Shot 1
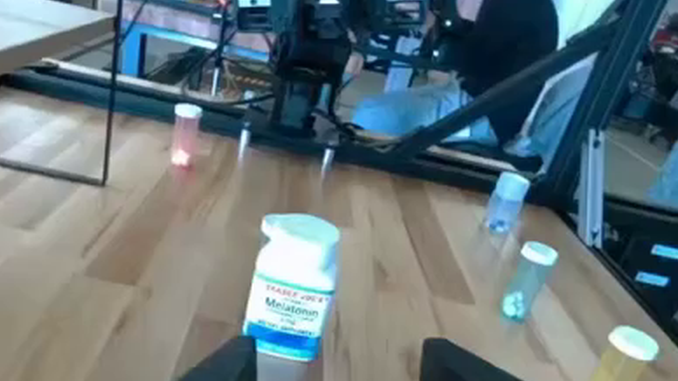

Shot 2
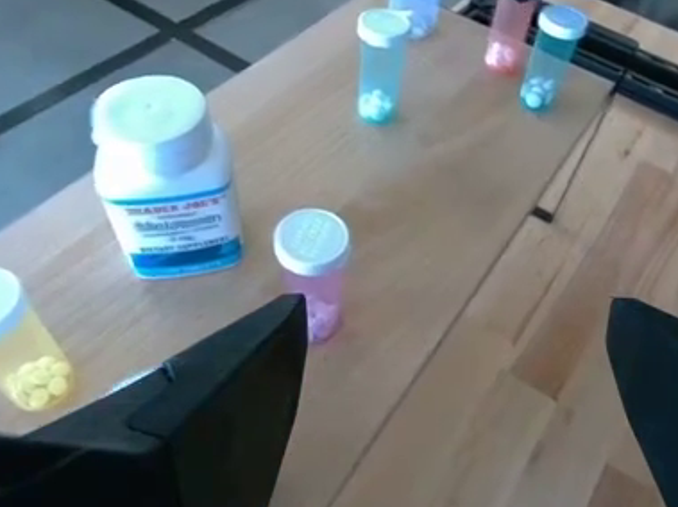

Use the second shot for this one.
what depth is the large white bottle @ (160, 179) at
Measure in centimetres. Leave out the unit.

21.5

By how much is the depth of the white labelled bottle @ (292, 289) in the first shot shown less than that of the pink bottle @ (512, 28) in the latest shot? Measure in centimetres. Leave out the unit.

6.5

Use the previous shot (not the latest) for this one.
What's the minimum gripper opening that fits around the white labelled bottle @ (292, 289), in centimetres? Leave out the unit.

5.0

